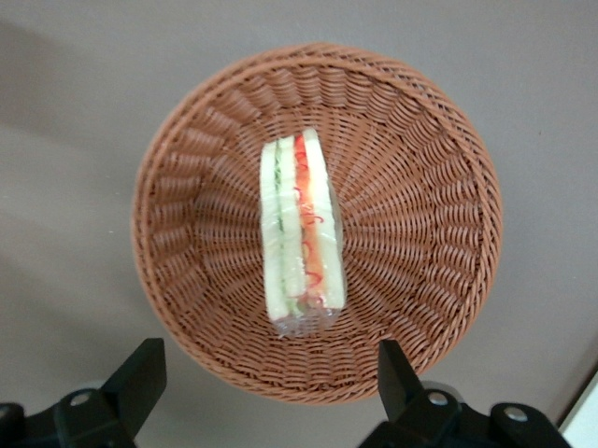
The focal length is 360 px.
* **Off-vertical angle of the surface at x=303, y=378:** 35°
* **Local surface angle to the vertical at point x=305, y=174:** 45°
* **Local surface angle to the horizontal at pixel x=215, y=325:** 57°
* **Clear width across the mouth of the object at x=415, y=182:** 27.4 centimetres
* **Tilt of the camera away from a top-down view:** 11°
